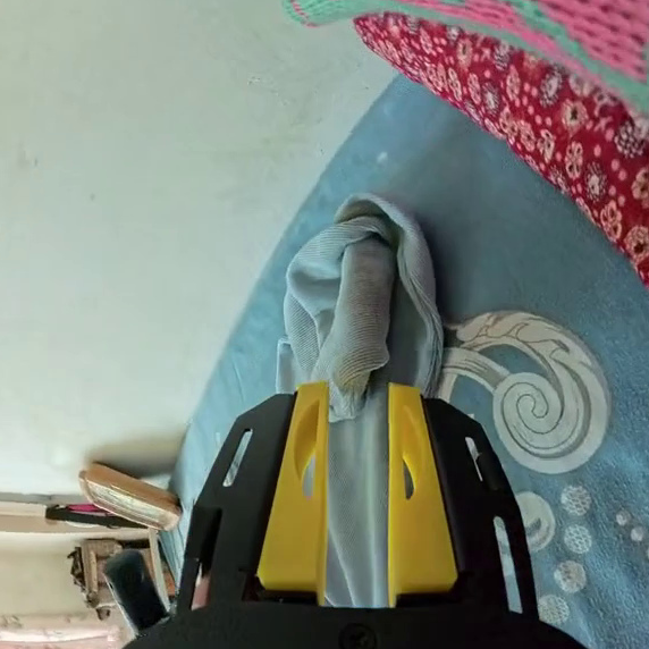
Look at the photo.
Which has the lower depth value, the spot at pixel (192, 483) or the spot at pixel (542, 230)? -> The spot at pixel (542, 230).
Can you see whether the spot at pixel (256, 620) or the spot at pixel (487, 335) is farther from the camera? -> The spot at pixel (487, 335).
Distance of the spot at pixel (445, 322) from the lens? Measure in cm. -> 18.3 cm.
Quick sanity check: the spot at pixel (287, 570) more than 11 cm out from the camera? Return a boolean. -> False
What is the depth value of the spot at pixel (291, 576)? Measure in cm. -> 5.2 cm.
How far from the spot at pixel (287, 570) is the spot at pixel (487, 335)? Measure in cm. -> 14.9 cm.
